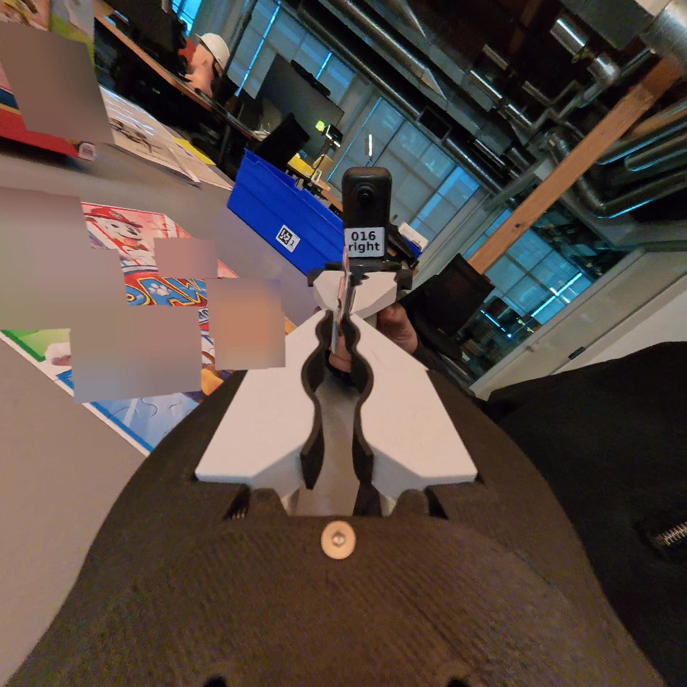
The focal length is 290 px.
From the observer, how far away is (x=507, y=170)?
4.805 metres

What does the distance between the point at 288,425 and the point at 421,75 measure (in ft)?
19.500

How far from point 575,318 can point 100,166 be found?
412.3cm

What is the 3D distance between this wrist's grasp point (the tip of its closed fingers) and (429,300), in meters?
2.433

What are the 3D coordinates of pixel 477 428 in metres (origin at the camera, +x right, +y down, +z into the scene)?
(0.035, 0.022, 0.075)

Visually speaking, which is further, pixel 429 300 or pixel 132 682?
pixel 429 300

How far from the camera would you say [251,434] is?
0.073m

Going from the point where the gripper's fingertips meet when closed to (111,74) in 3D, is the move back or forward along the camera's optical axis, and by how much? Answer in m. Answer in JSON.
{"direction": "forward", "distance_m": 2.131}

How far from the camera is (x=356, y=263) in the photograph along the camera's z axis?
0.273 m

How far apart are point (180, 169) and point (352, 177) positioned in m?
0.396

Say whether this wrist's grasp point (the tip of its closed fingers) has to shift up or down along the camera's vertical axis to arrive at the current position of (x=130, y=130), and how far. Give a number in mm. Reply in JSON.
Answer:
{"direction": "up", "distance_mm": 335}

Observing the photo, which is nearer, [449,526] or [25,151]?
[449,526]

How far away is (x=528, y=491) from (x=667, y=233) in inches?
171.43

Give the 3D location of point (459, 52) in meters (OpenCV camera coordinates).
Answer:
(1.475, -3.686, 3.650)

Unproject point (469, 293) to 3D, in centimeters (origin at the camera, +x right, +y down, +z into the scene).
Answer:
(105.7, -41.9, 242.1)

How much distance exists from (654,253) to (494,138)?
2760mm

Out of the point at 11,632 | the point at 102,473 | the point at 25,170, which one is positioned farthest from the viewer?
the point at 25,170

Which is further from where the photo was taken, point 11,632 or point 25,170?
point 25,170

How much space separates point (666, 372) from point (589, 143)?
301.8cm

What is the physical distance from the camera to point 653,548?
0.183m

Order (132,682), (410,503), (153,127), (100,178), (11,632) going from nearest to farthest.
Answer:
(132,682) → (410,503) → (11,632) → (100,178) → (153,127)

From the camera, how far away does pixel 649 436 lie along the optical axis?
23.1 centimetres

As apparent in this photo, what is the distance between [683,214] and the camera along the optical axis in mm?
2797

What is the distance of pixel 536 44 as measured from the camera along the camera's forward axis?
3004mm

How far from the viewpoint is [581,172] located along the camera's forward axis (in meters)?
2.300

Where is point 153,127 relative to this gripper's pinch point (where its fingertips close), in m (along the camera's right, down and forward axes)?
(-0.402, -0.442, 0.458)

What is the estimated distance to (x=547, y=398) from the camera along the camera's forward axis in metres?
0.330
